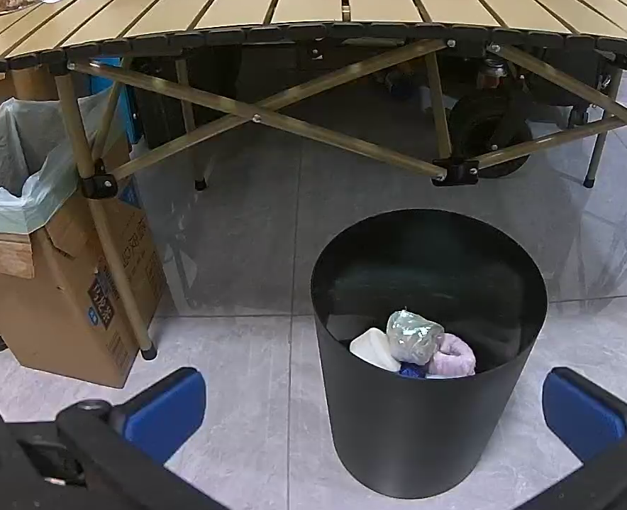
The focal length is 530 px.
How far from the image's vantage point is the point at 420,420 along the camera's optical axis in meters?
0.45

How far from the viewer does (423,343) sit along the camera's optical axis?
0.61 m

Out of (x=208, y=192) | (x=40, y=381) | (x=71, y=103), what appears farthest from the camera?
(x=208, y=192)

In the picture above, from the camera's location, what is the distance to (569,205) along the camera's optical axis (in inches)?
38.82

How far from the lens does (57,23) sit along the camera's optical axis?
0.44m

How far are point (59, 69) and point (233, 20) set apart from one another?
208 millimetres

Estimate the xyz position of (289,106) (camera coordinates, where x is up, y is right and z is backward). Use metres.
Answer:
(0.379, -0.066, -1.331)

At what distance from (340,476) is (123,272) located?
0.38m

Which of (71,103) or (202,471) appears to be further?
(202,471)

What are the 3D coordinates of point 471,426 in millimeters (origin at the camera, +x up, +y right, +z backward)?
(-164, 147, -471)

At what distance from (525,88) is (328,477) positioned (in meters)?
0.79

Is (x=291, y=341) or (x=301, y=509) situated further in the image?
(x=291, y=341)

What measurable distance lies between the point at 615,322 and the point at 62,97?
0.84m

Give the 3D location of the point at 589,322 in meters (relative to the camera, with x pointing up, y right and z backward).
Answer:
(-0.111, 0.441, -0.768)

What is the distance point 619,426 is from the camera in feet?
0.29

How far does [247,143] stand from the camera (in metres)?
1.20

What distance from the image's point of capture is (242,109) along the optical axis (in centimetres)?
49.4

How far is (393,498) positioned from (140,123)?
1000 mm

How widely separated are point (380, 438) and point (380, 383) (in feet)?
0.35

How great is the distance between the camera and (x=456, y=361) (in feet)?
2.02

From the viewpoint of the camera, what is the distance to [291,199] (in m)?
1.05

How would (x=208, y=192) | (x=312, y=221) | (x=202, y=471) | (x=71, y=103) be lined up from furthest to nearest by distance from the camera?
(x=208, y=192) > (x=312, y=221) > (x=202, y=471) > (x=71, y=103)

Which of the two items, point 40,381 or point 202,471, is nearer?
point 202,471
